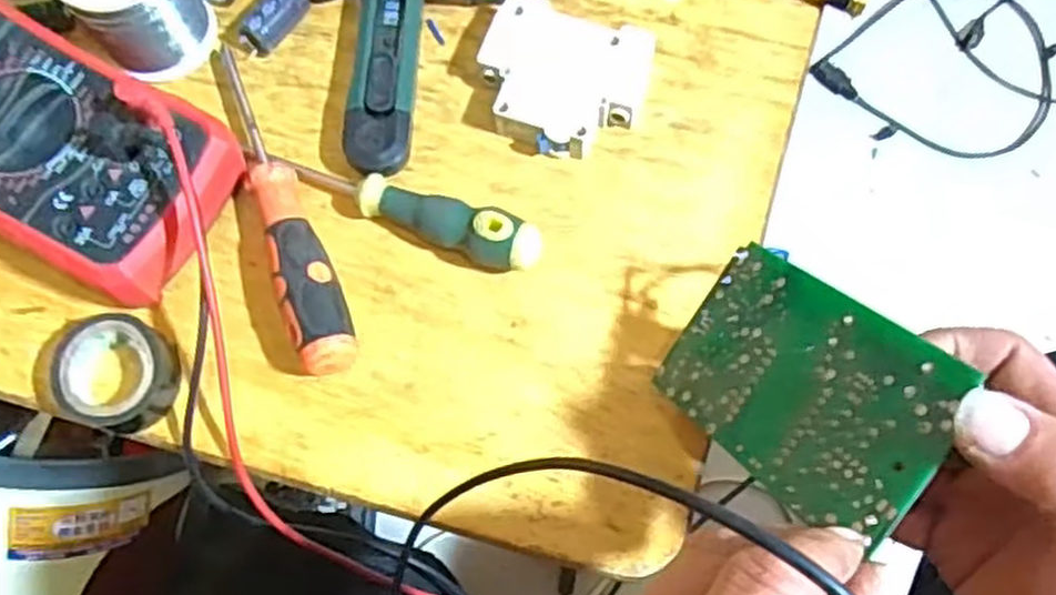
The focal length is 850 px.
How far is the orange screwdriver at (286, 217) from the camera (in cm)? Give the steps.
Edge pixels: (221, 44), (338, 373)
Real span across the view ≈ 15.3 cm
Span in the image = √((338 − 221)² + (373 − 44)²) = 349 px
Distance from the camera = focal length × real span ÷ span in the image = 850 × 15.3 ÷ 349 = 37.3 cm
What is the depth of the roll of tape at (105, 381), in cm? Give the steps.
Edge pixels: (46, 374), (180, 374)
Real span across the view ≈ 5.6 cm
Span in the image = 180 − 46 = 134 px
Distance from the camera = focal length × real span ÷ span in the image = 850 × 5.6 ÷ 134 = 35.5 cm
